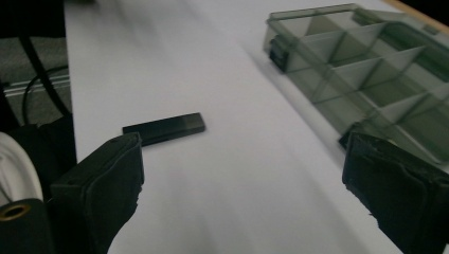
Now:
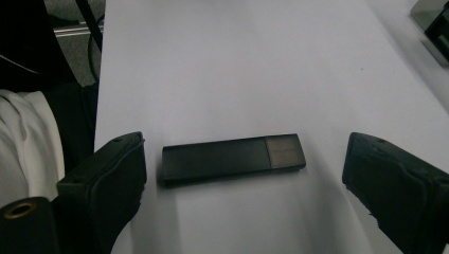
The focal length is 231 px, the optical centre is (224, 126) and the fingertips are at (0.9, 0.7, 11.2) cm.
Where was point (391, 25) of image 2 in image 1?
[253, 55]
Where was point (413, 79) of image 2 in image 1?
[266, 82]
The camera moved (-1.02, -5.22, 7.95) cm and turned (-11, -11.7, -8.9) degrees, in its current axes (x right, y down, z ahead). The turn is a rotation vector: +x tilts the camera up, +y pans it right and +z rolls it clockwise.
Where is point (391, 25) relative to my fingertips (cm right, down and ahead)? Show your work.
Same point in image 1: (253, 55)
Lens distortion: small
Without the rotation = (253, 55) rotated by (11, 11.7, 8.9) degrees = (324, 7)
Disparity in x = 324 - 391 = -67 px
Pixels from centre = 324 - 224 = 100 px
Depth = (focal length * move right - pixels from centre * move ahead) / disparity = (231 * (-1.02) - 100 * 7.95) / (-67) = (-235.62 - 795) / (-67) = -1030.62 / (-67) = 15.4 cm
Right of the camera ≈ 11.3 cm
Down from the camera ≈ -6.8 cm
Offset = (right, down, depth) - fingertips = (11.3, -6.8, 15.4) - (0.9, 0.7, 11.2) = (10.4, -7.5, 4.2) cm
Between the fingers? no
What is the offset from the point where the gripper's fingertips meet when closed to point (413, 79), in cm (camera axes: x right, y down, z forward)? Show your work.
Same point in image 1: (266, 82)
Lens distortion: small
Without the rotation = (266, 82) rotated by (11, 11.7, 8.9) degrees = (332, 41)
Disparity in x = 332 - 413 = -81 px
Pixels from centre = 332 - 224 = 108 px
Depth = (focal length * move right - pixels from centre * move ahead) / disparity = (231 * (-1.02) - 108 * 7.95) / (-81) = (-235.62 - 858.6) / (-81) = -1094.22 / (-81) = 13.5 cm
Right of the camera ≈ 11.2 cm
Down from the camera ≈ -2.8 cm
Offset = (right, down, depth) - fingertips = (11.2, -2.8, 13.5) - (0.9, 0.7, 11.2) = (10.3, -3.5, 2.3) cm
Between the fingers? no
